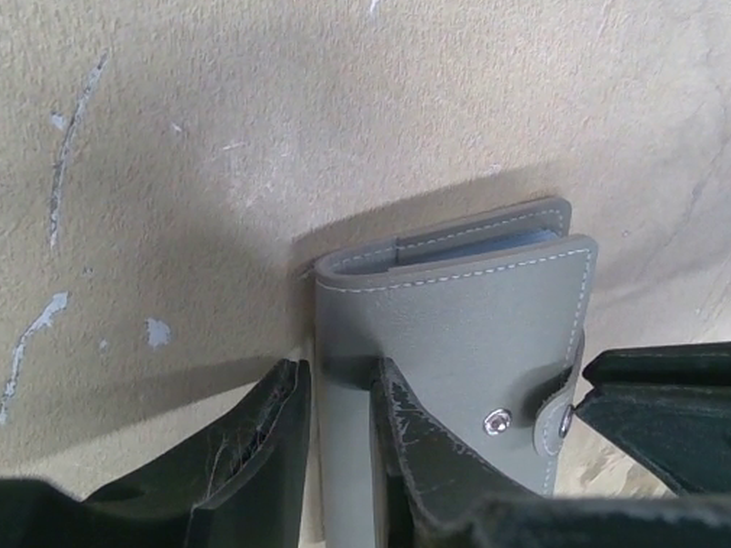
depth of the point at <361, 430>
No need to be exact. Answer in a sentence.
The camera's distance to the point at <361, 430> comes out to 0.16 metres.
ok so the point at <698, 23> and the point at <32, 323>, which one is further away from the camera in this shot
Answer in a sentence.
Comparing the point at <698, 23> with the point at <32, 323>, the object at greater depth is the point at <698, 23>.
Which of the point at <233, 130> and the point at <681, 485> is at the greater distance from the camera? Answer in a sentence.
In terms of distance to the camera, between the point at <233, 130> and the point at <681, 485> the larger belongs to the point at <681, 485>.
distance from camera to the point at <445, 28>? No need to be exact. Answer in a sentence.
The point at <445, 28> appears at a camera distance of 0.14 metres.
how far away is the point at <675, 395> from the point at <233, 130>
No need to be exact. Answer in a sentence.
The estimated distance from the point at <675, 395> to the point at <233, 130> is 0.12 metres.
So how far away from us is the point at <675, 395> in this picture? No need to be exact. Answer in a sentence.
From where the picture was taken, the point at <675, 395> is about 0.16 metres away.
